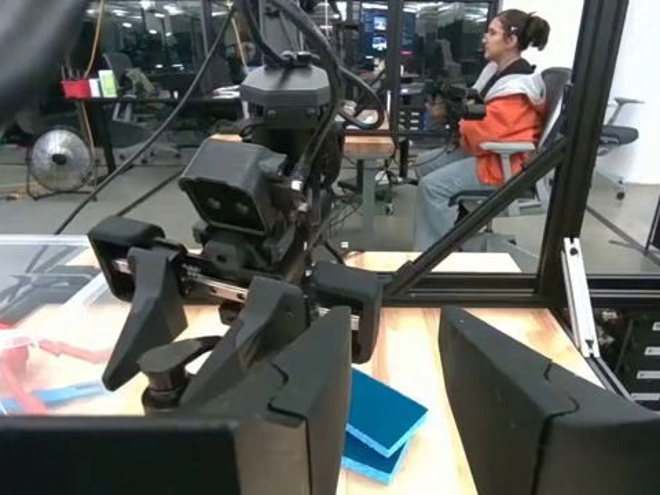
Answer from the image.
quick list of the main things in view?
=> robot arm, gripper jaws, blue sponge-like pads, wooden tabletop, clear bin, seated person, office chairs, floor fan, black metal frame
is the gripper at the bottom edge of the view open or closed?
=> open
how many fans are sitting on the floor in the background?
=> one
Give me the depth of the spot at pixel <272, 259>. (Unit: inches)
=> 10.6 in
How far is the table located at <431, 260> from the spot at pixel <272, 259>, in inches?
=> 15.0 in
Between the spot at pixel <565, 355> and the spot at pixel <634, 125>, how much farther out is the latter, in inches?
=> 118.5 in
